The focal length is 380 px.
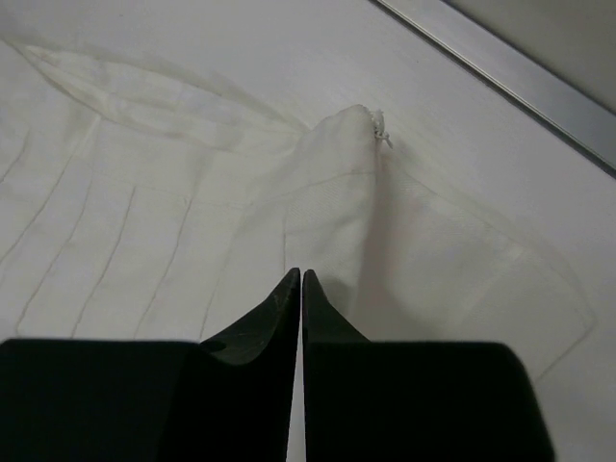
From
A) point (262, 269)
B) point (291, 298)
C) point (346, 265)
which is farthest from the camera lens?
point (262, 269)

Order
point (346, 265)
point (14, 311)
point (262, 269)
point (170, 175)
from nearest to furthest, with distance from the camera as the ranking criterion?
point (346, 265)
point (262, 269)
point (170, 175)
point (14, 311)

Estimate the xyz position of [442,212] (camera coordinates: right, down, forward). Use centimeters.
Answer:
(6.1, -0.8, 18.4)

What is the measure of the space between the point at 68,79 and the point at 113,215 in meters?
0.107

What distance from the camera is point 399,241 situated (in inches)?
7.30

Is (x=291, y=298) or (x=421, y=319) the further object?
(x=421, y=319)

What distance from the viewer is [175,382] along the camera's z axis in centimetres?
3.2

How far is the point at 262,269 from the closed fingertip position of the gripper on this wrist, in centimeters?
4.2

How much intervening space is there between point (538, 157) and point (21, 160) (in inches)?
12.84

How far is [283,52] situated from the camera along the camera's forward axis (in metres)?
0.220

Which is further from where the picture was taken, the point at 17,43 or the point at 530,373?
the point at 17,43

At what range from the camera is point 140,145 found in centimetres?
23.7

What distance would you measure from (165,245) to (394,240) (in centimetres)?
13.1

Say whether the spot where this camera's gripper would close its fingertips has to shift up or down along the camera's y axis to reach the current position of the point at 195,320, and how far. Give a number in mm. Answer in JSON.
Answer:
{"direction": "down", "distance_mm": 30}

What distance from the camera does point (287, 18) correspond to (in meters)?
0.222

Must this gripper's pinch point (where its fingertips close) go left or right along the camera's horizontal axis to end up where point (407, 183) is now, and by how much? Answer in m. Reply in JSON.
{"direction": "right", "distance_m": 0.052}

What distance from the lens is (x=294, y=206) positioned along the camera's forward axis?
0.182 m

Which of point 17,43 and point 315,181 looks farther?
point 17,43

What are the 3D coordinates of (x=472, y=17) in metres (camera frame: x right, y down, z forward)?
(0.082, -0.111, 0.197)

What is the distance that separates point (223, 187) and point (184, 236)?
3.6 centimetres

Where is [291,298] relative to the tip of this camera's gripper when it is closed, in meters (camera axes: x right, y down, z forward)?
(-0.002, 0.002, -0.038)

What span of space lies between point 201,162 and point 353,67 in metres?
0.102

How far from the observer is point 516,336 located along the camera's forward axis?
0.171 meters

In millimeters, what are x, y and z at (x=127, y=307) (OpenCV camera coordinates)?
(-113, 47, 223)

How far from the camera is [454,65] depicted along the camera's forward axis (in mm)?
193

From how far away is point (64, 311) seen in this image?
0.237 m

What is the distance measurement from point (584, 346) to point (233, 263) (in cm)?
16.8
